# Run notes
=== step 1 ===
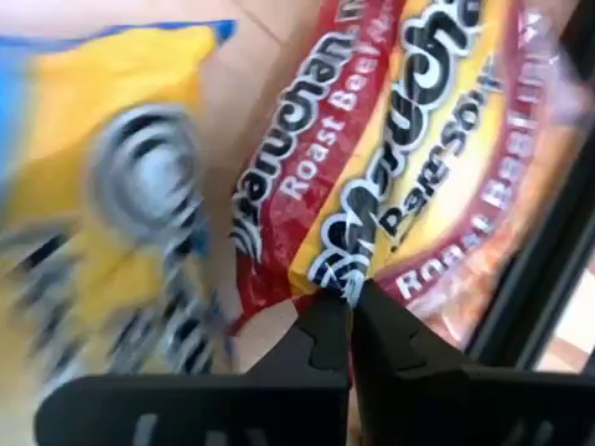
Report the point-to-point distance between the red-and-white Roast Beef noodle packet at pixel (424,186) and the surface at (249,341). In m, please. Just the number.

0.073

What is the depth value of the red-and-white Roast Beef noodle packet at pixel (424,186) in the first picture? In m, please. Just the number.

0.114

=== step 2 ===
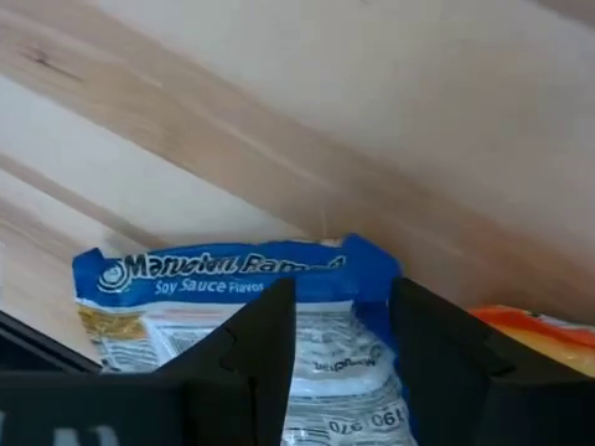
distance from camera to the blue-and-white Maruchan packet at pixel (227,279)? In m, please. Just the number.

0.138

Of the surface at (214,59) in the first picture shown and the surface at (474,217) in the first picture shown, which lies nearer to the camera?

surface at (214,59) in the first picture shown

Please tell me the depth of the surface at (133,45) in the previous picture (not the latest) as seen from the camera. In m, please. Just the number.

0.093

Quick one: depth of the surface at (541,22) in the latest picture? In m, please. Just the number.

0.095

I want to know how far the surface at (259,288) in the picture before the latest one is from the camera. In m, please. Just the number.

0.100

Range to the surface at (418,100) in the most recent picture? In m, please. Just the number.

0.113

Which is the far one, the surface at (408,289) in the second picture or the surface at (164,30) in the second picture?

surface at (164,30) in the second picture

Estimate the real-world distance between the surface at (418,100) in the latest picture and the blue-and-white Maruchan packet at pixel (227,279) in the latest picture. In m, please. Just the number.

0.083

